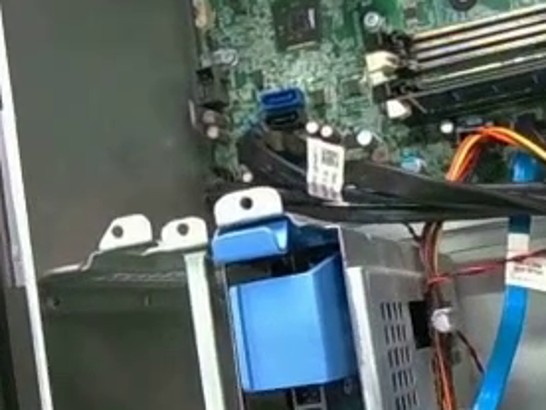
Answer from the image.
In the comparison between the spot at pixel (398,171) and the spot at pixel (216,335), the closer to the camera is the spot at pixel (216,335).
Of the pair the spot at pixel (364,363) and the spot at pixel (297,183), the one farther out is the spot at pixel (297,183).
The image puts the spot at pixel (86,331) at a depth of 25.8 centimeters.
